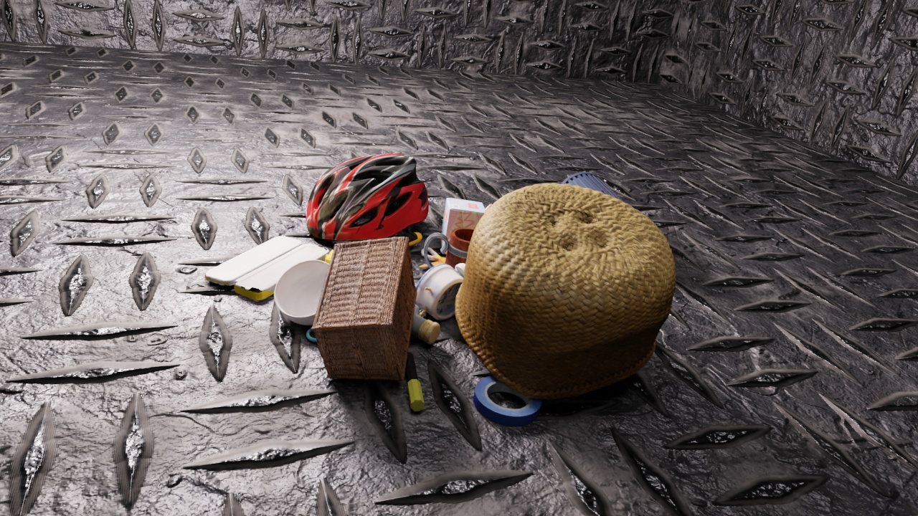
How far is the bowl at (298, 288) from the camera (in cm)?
104.2
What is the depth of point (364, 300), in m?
0.891
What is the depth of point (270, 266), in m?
1.163
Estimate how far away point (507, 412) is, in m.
0.914
